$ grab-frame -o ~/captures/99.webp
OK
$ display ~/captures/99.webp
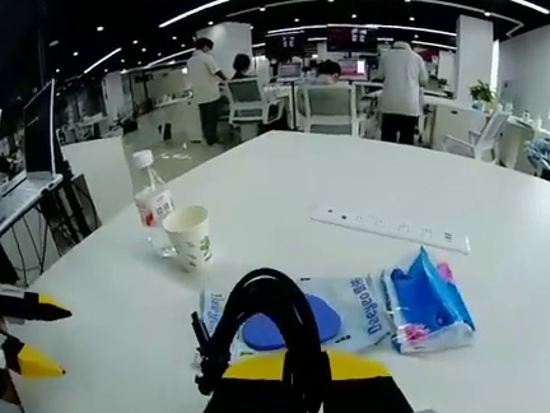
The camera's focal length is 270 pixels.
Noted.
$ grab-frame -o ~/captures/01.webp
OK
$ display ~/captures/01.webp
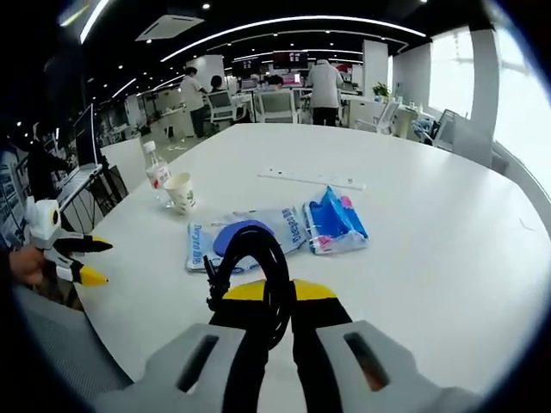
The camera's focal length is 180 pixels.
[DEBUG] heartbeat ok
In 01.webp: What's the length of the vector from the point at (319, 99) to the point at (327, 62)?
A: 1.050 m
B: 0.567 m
B
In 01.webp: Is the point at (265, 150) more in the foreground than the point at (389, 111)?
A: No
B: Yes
B
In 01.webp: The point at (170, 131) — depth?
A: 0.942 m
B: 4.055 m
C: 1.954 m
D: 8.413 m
B
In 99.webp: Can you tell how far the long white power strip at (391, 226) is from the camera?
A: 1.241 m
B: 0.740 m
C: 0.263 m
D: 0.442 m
D
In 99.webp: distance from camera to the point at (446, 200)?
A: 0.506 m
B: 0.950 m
A
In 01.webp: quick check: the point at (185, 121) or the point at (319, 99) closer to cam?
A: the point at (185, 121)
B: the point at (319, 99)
B
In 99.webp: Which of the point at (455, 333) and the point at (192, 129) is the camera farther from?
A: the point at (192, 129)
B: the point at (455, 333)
A
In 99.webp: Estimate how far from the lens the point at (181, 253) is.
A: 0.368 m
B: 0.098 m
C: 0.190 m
A
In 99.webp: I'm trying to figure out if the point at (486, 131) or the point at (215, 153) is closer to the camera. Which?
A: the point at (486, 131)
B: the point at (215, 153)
A
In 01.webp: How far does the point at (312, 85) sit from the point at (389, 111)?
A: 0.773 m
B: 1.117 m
B
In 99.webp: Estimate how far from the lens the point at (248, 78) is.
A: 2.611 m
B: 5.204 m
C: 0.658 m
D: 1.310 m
A
